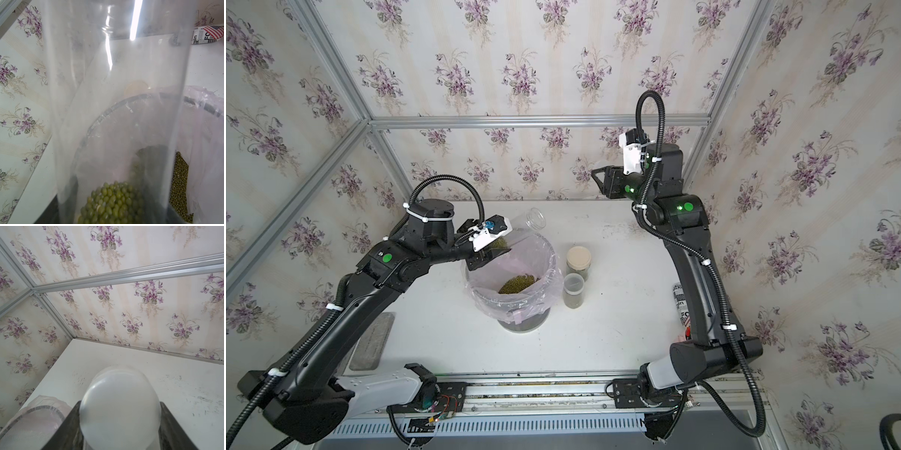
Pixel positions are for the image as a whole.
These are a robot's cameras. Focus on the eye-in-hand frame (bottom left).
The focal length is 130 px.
Depth to point column 76, row 404, please.
A: 9.1 cm
B: 6.2 cm
A
Compare the depth of point column 222, row 291 and point column 77, row 434; which is closer to the camera?
A: point column 222, row 291
B: point column 77, row 434
B
distance from camera to the loose lid @ column 119, row 406?
A: 5.6 cm
B: 11.8 cm
C: 17.1 cm
D: 8.1 cm
D
camera to point column 57, row 260 distance pls
A: 28.3 cm
B: 57.1 cm
C: 14.1 cm
B
Tell me the distance from the viewpoint to point column 181, row 304.
A: 31.3 cm
B: 46.0 cm
B
Between point column 120, row 403 and point column 60, row 349, which is further from where the shot was taken?
A: point column 60, row 349
B: point column 120, row 403
A
Could you tell me how far apart point column 222, row 291 and the loose lid @ column 119, row 406 really are?
A: 10.5 cm
B: 48.5 cm
C: 22.6 cm
B
how far is point column 76, row 404 from point column 57, row 260 in real life
A: 17.7 cm
B: 121.1 cm
C: 63.8 cm
D: 33.6 cm
C
